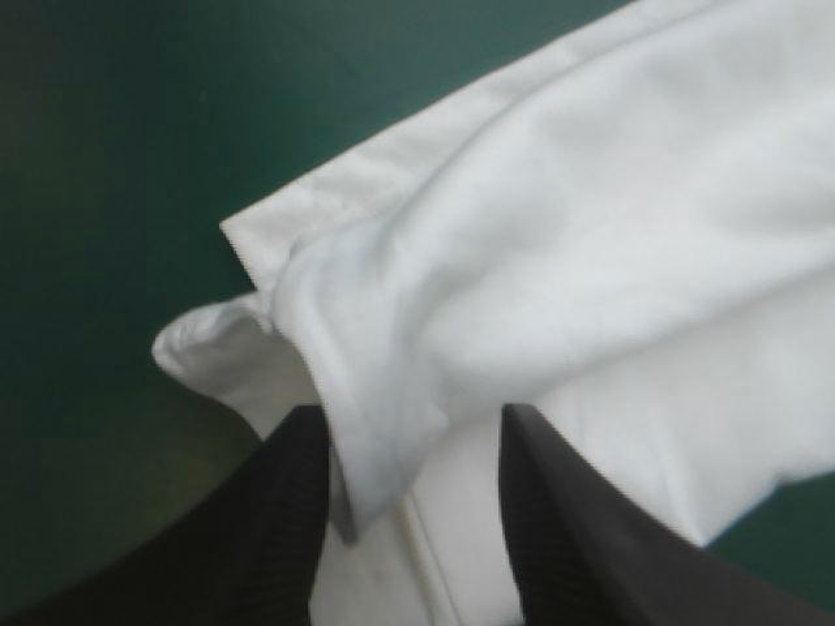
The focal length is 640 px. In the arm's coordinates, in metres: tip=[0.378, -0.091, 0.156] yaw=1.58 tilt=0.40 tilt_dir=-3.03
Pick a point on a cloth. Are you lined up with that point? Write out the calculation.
Cloth: at (590, 240)
Spot straight below the gripper: (427, 397)
Offset right in the picture: about 0.049 m
Offset up in the picture: about 0.045 m
Picture right, in the arm's axes = (cos(yaw), sin(yaw)) = (cos(1.58), sin(1.58)) = (-0.009, 1.000)
Picture up, in the arm's axes = (-sin(yaw), cos(yaw)) = (-1.000, -0.009)
Move = offset right * picture right + offset up * picture up = 0.049 * (-0.009, 1.000) + 0.045 * (-1.000, -0.009) = (-0.045, 0.049) m
New position = tip + move = (0.378, -0.091) + (-0.045, 0.049) = (0.333, -0.042) m
Length of the move = sqrt((-0.045)^2 + 0.049^2) = 0.067 m
Lined up (within 0.02 m)? 0.067 >= 0.02, so no
